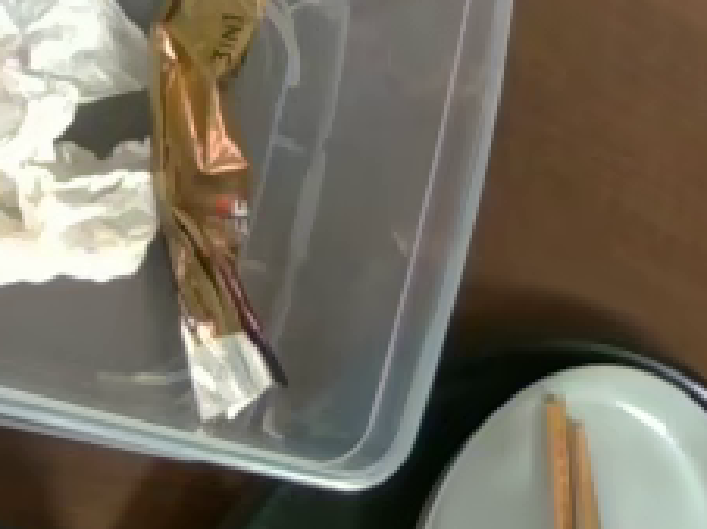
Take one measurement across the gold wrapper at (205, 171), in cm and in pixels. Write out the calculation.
Actual size ≈ 3.0 cm
Edge pixels: (154, 174), (248, 169)
Size in the image = sqrt((248 - 154)^2 + (174 - 169)^2) = 94 px
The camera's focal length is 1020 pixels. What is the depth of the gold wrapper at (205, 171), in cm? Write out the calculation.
Depth = focal length * actual size / size in the image = 1020 * 3.0 / 94 = 32.6 cm
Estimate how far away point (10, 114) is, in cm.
28.7
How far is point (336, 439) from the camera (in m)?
0.280
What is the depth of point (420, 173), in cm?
30.4
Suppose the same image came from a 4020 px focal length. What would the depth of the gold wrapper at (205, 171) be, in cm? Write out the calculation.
Depth = focal length * actual size / size in the image = 4020 * 3.0 / 94 = 128.3 cm
